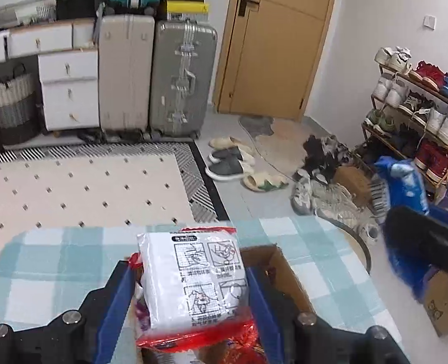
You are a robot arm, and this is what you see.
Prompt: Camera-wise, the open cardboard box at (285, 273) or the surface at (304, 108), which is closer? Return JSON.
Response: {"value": "open cardboard box at (285, 273)"}

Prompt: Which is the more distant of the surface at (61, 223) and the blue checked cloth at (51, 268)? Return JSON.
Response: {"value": "surface at (61, 223)"}

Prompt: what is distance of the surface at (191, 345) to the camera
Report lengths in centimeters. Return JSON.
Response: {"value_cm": 10.5}

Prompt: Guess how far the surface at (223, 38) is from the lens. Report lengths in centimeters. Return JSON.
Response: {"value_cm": 184.4}

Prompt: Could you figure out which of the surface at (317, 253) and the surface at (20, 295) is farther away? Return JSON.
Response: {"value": "surface at (317, 253)"}

